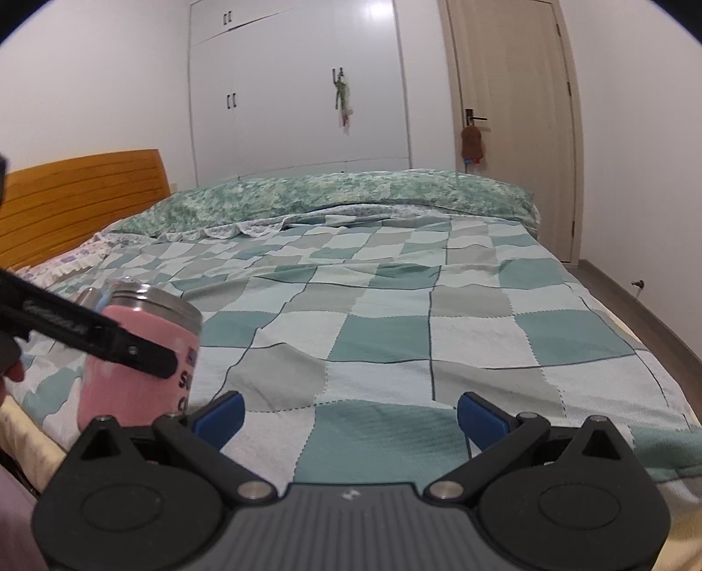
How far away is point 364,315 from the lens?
1.296 ft

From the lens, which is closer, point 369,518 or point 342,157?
point 369,518

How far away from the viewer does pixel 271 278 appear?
53.0 centimetres

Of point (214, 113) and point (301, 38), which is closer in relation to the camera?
point (301, 38)

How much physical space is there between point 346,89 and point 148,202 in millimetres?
1518

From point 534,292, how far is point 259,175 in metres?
2.290

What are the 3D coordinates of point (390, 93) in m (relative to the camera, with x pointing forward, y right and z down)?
(1.755, 0.232, -1.456)

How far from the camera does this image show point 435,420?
19.1cm

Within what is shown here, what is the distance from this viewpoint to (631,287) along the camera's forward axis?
1290mm

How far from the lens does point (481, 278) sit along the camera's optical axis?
0.461 metres

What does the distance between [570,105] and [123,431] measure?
8.209ft

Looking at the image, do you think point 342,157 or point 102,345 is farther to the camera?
point 342,157

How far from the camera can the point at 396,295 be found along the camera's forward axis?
0.438m

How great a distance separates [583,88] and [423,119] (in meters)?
1.188

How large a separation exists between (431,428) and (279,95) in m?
2.444

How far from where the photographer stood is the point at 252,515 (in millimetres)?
48

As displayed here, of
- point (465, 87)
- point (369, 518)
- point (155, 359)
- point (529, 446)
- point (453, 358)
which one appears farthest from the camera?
point (465, 87)

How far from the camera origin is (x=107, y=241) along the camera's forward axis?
1094mm

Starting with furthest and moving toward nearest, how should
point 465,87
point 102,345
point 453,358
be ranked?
point 465,87, point 453,358, point 102,345

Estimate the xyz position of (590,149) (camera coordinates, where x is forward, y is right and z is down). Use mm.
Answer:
(1509, 1547, -1104)

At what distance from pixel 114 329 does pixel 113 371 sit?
0.029 m

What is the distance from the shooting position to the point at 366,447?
192mm

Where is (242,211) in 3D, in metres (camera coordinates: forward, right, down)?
(1.128, -0.418, -0.394)
